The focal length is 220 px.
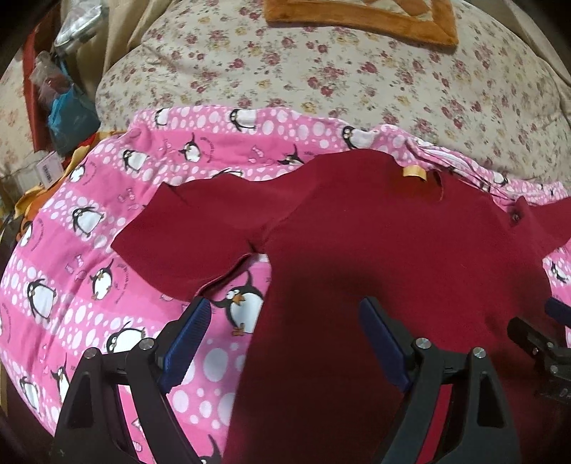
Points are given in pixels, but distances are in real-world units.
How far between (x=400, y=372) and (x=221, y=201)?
241 millimetres

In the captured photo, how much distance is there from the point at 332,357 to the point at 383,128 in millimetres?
308

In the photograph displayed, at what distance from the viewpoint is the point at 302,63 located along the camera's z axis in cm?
30.6

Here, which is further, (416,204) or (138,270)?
(416,204)

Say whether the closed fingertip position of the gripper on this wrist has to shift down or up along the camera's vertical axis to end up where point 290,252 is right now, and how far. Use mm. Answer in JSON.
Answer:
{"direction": "up", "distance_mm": 24}

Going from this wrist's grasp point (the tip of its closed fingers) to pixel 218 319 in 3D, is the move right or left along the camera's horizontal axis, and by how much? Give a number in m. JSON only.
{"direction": "left", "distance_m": 0.052}

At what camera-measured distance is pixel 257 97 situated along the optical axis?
1.112ft

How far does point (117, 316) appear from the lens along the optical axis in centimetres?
16.0

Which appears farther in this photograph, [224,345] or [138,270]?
[138,270]

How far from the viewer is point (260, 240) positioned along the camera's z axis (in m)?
0.195

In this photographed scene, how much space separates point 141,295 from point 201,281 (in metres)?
0.075

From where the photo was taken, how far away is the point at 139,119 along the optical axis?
34.7 centimetres

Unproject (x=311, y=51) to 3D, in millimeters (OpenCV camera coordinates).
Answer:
(47, -345, 292)

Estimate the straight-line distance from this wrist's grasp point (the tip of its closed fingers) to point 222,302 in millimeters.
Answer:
65

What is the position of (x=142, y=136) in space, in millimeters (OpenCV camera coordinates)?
(-284, -204, 333)

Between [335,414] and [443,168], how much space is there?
1.227ft

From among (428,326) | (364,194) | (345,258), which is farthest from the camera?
(364,194)

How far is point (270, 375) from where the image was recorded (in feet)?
0.389

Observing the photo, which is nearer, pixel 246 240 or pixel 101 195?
pixel 246 240

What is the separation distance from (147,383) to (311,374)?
0.100 m

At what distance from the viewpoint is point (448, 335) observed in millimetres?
123

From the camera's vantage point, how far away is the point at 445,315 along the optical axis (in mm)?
135

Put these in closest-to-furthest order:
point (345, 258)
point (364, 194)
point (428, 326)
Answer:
point (428, 326) → point (345, 258) → point (364, 194)

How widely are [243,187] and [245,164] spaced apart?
0.346 feet

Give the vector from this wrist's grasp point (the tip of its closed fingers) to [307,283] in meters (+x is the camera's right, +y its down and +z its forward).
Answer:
(0.017, -0.001, 0.036)

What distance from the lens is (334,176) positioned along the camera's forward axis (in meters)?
0.279

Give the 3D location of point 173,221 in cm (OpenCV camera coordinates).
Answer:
(-12.7, -2.0, 22.7)
